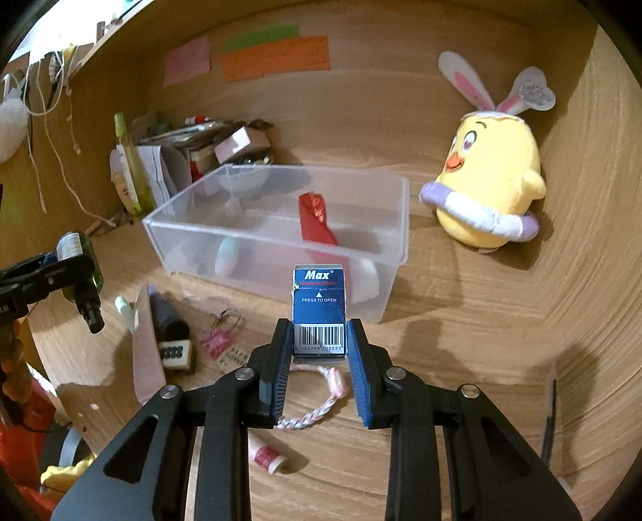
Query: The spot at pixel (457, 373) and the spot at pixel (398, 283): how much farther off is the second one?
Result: 81 mm.
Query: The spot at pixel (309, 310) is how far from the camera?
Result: About 124 mm from the camera.
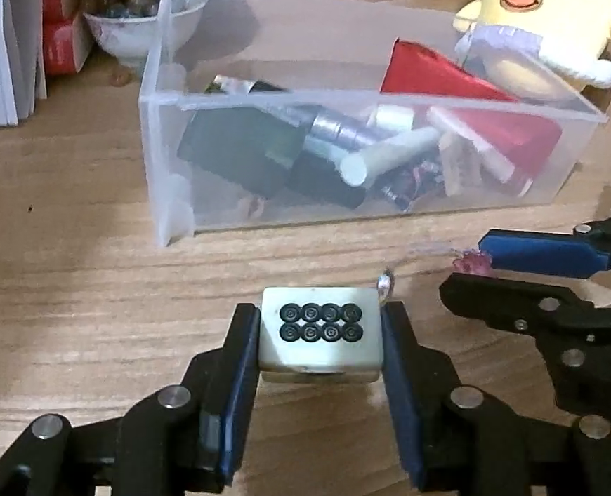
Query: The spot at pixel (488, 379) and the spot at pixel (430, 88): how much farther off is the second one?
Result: 99 mm.
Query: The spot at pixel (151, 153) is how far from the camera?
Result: About 158 mm from the camera.
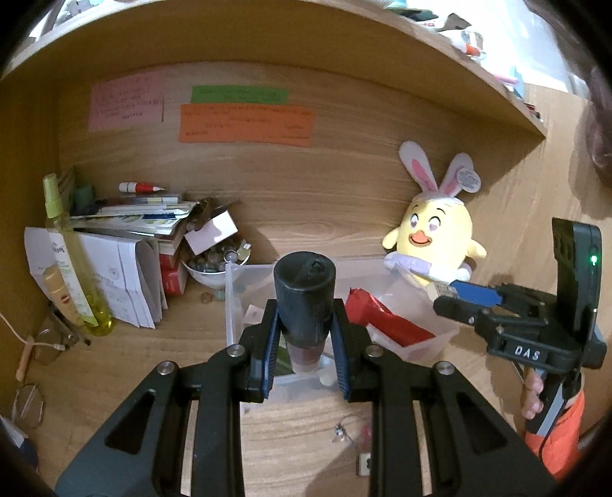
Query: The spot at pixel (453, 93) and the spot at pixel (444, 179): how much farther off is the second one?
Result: 135 mm.
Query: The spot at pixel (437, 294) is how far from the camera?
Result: About 184 mm from the camera.
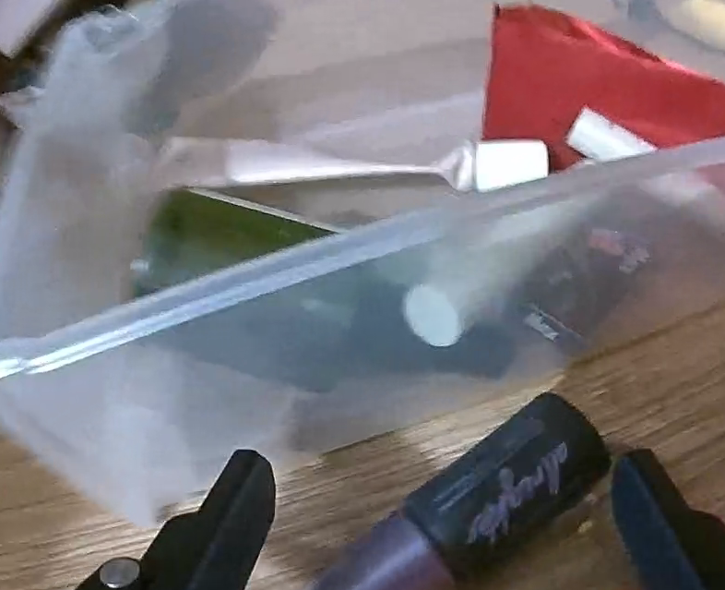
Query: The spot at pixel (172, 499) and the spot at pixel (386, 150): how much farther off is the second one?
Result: 88 mm.
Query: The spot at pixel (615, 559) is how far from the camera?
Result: About 118 mm from the camera.
